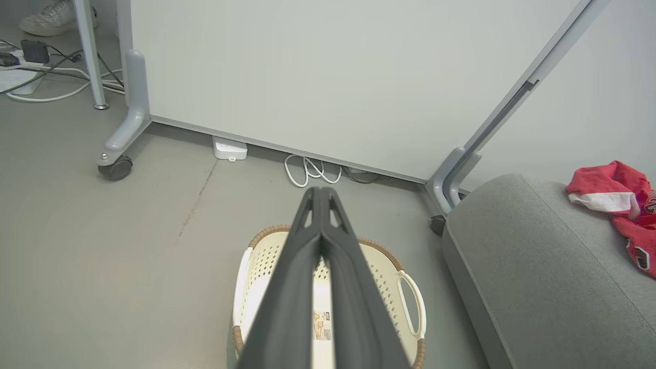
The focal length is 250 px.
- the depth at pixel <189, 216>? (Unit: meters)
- roughly 0.575 m
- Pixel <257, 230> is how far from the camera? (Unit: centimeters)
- roughly 60.6 cm
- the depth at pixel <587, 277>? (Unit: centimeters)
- roughly 37.6 cm
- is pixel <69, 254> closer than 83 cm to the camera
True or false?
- true
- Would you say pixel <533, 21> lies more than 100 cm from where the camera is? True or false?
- false
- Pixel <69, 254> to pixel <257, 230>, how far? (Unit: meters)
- roughly 0.346 m
